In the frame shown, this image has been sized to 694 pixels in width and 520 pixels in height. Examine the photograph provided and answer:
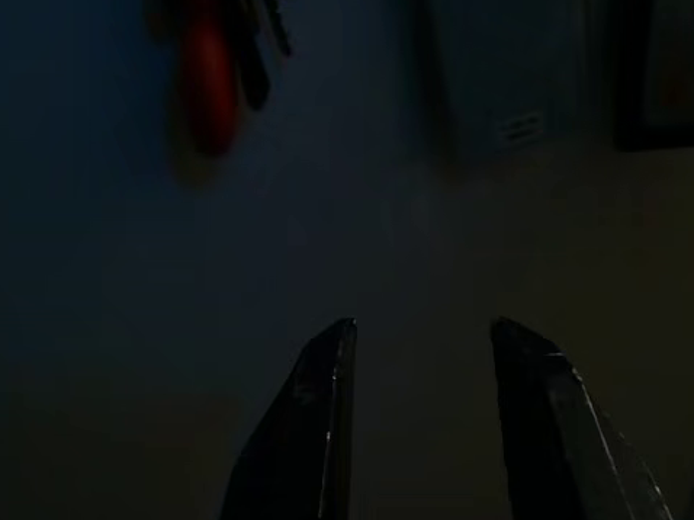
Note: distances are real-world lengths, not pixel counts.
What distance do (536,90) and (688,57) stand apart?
0.082 meters

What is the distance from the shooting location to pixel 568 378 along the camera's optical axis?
0.271ft

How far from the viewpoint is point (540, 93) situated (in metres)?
0.235

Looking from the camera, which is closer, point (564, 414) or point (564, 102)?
point (564, 414)

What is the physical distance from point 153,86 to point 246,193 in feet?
0.167

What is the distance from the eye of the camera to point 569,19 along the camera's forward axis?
221 mm

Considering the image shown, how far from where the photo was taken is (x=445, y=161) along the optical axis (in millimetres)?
257

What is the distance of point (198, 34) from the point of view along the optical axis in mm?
184

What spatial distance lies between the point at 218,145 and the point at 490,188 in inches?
5.45

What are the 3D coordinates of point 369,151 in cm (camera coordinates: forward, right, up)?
(24.2, 1.0, 4.5)

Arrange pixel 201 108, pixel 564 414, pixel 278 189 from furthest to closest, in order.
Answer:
pixel 278 189 > pixel 201 108 > pixel 564 414

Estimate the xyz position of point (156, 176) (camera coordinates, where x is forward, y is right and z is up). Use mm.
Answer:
(213, -69, 30)

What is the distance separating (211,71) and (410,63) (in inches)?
3.38

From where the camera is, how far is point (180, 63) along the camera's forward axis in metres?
0.190

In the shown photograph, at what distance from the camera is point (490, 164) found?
0.879 feet

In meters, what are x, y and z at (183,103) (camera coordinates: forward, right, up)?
(0.190, -0.052, 0.050)

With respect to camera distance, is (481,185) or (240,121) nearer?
(240,121)

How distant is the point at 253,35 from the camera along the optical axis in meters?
0.199

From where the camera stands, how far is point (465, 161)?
245 millimetres

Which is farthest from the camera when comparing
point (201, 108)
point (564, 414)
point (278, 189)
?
point (278, 189)

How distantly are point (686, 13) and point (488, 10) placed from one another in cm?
9.9
